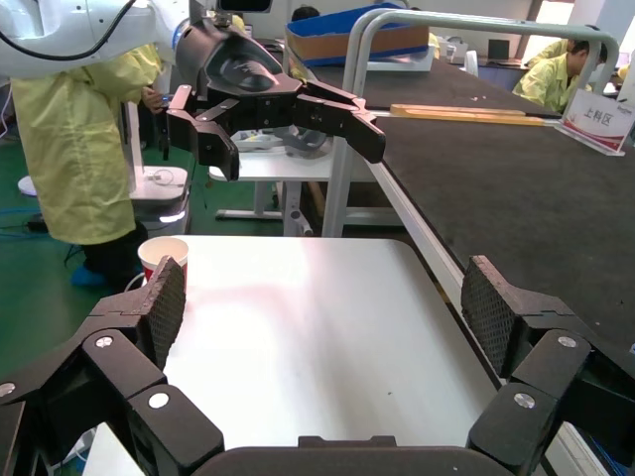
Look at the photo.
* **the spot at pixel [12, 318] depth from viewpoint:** 180.2 centimeters
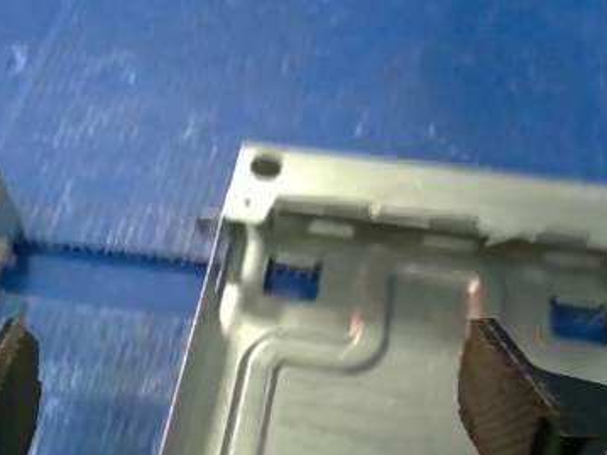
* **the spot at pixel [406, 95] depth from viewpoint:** 27.2 centimeters
